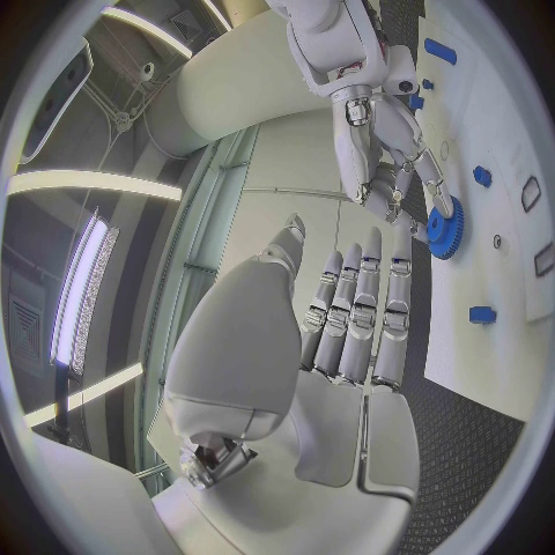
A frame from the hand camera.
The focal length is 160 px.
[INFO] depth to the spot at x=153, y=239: 158.6cm
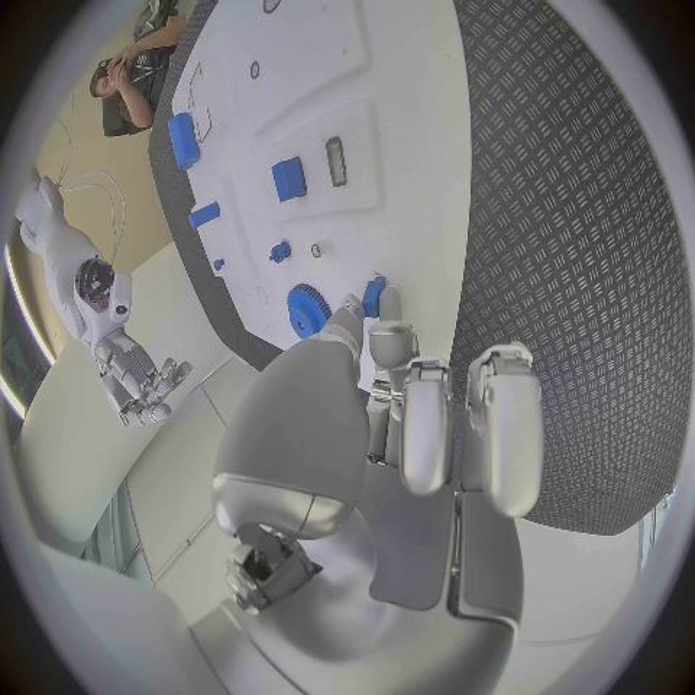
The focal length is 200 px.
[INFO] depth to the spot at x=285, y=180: 10.7cm
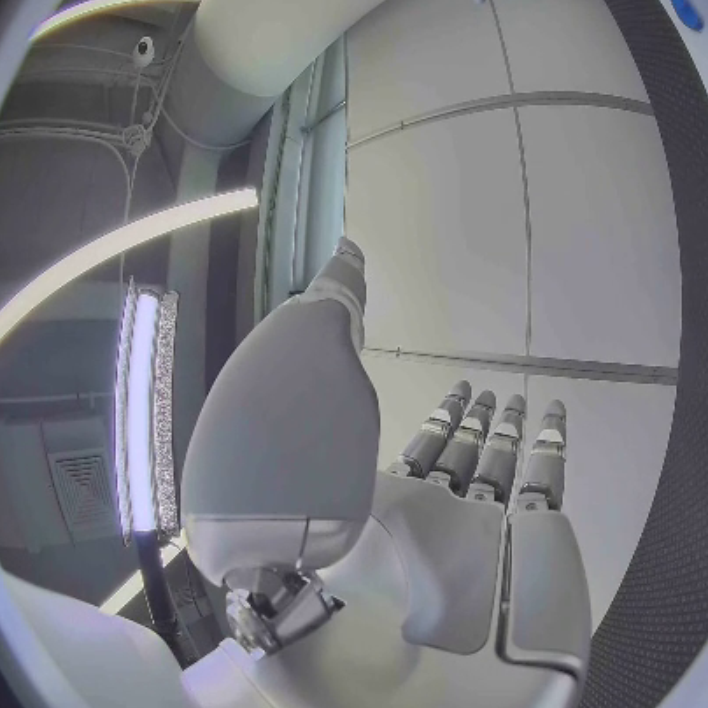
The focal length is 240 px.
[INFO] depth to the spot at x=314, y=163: 183.3cm
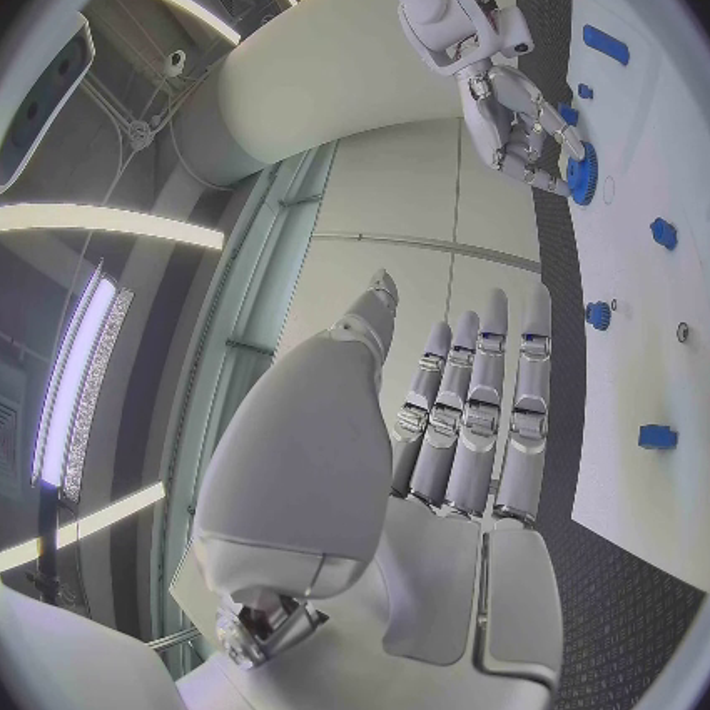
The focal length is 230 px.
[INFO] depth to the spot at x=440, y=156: 114.3cm
